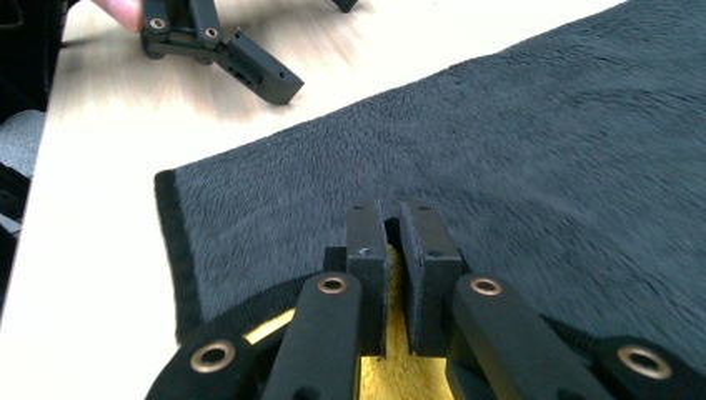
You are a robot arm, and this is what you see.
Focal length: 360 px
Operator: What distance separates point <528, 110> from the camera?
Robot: 0.166 m or so.
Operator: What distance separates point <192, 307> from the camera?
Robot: 0.135 m or so.
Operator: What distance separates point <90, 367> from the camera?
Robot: 0.137 m or so.
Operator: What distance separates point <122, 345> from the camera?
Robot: 0.140 m or so.
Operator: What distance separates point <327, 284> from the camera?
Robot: 0.072 m or so.
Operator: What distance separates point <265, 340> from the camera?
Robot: 0.061 m or so.
